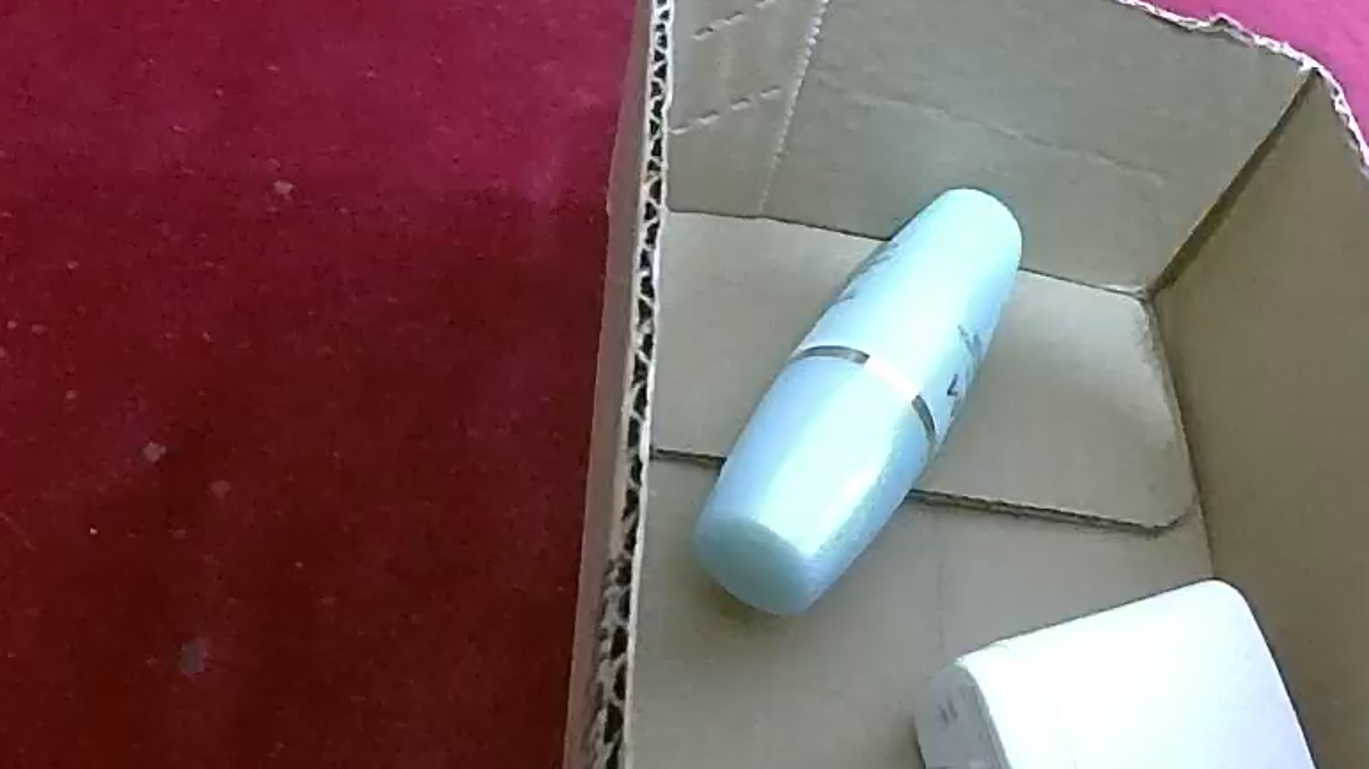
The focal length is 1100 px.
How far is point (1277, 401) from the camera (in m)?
0.153
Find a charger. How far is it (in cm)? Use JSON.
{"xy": [1114, 762], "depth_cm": 12.6}
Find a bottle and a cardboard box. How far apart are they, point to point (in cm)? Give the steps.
Bottle: pixel (859, 410), depth ≈ 14.5 cm
Cardboard box: pixel (1222, 371), depth ≈ 16.9 cm
Gap across the image ≈ 8.0 cm
Depth gap = 16.9 − 14.5 = 2.4 cm
Distance = √(gap across the image² + depth gap²) = √(8.0² + 2.4²) = 8.4 cm
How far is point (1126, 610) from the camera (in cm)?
13.8
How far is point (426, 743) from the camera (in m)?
0.152
